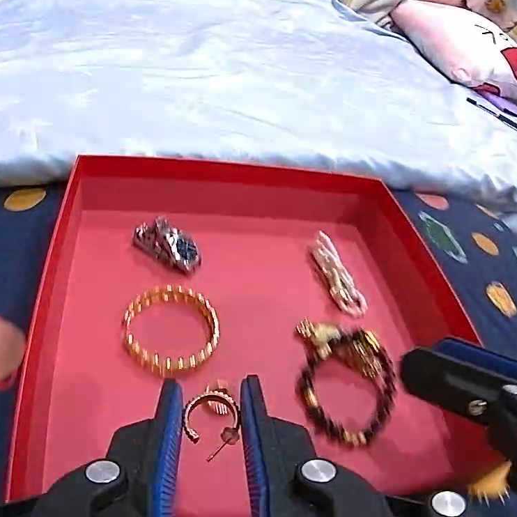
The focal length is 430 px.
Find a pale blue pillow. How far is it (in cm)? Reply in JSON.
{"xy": [175, 83], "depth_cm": 43.4}
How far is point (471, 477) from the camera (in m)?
0.20
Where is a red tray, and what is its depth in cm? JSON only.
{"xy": [41, 327], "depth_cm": 19.4}
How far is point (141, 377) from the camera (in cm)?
22.5
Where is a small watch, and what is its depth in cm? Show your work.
Position in the image: (168, 243)
Edges: (141, 226), (199, 266)
Size in the image = sqrt((199 - 141)**2 + (266 - 226)**2) = 70 px
Physical size ~ 4.8 cm
Depth = focal length * physical size / size in the image = 430 * 4.8 / 70 = 29.5 cm
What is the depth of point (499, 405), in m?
0.11
